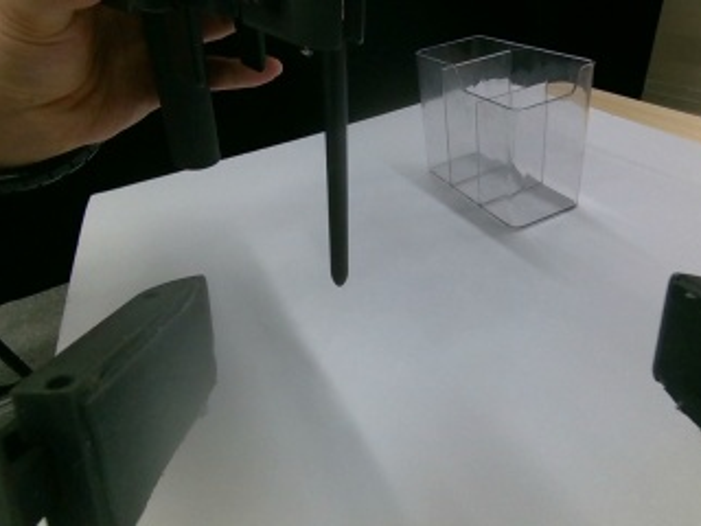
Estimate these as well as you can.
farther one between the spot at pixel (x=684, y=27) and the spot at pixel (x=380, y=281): The spot at pixel (x=684, y=27)
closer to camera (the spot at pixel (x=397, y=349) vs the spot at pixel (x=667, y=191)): The spot at pixel (x=397, y=349)
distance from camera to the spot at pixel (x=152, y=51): 22 cm
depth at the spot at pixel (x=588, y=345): 23 cm
